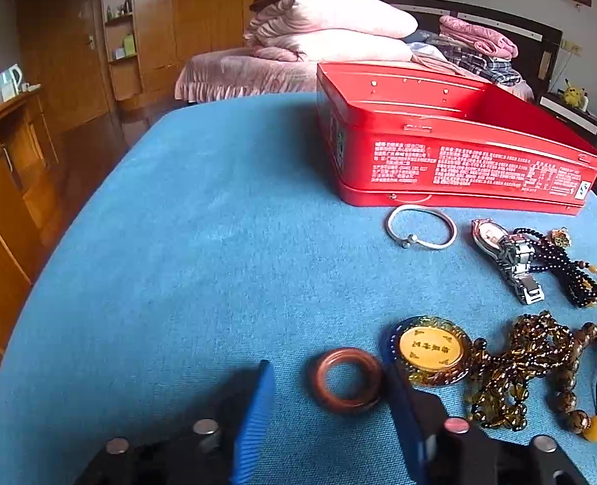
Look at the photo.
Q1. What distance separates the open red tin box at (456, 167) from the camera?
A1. The depth is 18.5 cm.

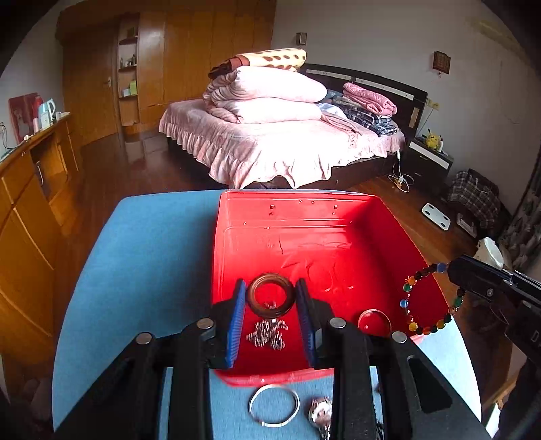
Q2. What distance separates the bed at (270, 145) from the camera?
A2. The depth is 84.9 cm.

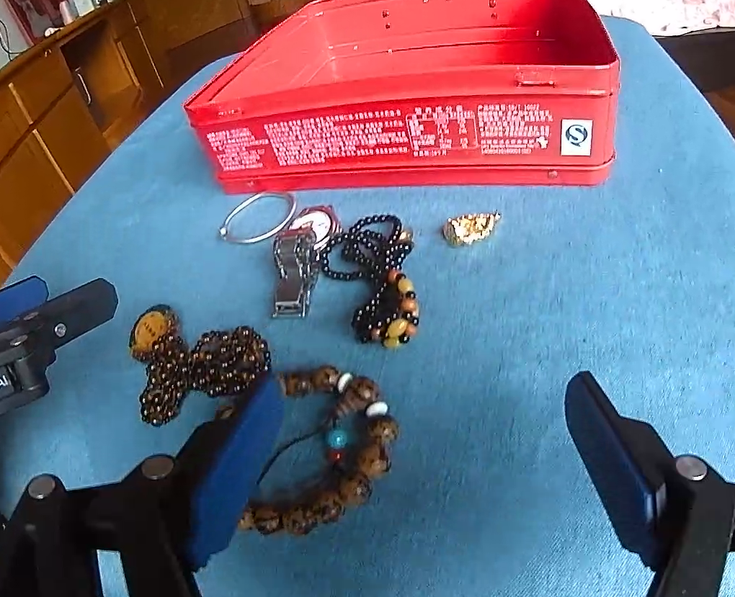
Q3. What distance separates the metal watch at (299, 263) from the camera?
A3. The depth is 20.2 cm.

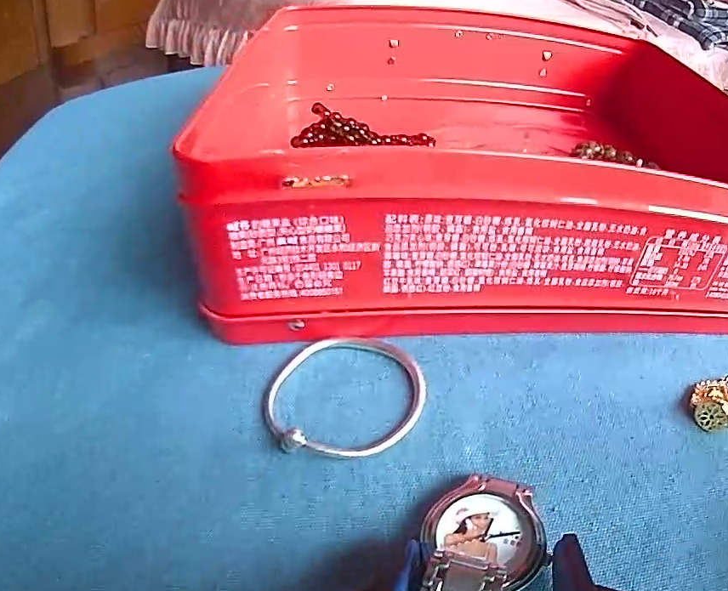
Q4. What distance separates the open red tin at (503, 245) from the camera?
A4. The depth is 14.9 cm.

